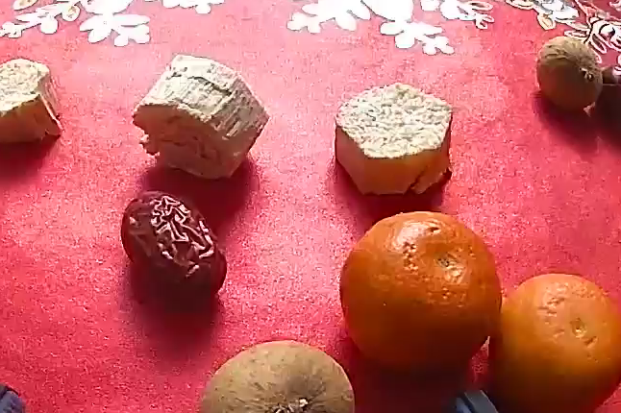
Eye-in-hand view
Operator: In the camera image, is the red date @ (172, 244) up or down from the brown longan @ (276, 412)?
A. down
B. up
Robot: B.
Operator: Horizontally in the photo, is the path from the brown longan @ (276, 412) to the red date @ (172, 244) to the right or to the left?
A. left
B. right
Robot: A.
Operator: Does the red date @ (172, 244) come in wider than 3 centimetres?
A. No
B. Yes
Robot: A.
